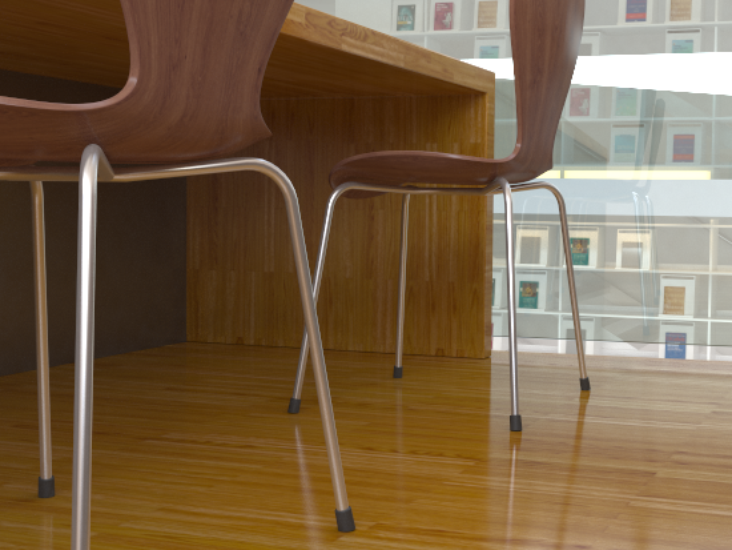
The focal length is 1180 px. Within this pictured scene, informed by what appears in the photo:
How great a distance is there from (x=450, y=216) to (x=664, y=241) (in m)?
0.46

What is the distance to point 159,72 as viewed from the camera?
93 centimetres

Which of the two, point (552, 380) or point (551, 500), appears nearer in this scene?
point (551, 500)

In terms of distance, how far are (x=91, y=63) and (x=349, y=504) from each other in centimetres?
109

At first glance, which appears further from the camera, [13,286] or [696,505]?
[13,286]

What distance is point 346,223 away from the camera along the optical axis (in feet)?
8.50

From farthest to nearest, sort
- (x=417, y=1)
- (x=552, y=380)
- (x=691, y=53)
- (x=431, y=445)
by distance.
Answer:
(x=417, y=1)
(x=691, y=53)
(x=552, y=380)
(x=431, y=445)

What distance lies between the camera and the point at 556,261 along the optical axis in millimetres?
2542

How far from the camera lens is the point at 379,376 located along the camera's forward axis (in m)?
2.23

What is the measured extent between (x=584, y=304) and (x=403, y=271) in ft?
1.80

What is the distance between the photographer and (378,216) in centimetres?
256

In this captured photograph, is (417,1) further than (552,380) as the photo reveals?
Yes

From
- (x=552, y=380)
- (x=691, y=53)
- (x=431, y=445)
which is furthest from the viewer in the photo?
(x=691, y=53)

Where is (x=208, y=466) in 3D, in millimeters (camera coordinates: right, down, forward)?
(-191, 234, 1475)

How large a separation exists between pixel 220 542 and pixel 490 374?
117 centimetres

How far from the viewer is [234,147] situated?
1.08 m

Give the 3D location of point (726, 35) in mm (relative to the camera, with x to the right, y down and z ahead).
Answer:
(748, -499, 2392)

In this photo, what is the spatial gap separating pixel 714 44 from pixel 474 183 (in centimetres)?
86

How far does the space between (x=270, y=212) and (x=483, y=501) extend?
4.82ft

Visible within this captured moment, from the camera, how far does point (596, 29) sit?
8.15 feet

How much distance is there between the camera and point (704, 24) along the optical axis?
7.89 ft

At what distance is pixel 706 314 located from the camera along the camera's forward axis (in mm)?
2436

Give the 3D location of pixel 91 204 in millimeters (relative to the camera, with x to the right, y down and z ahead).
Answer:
(-192, -50, 853)
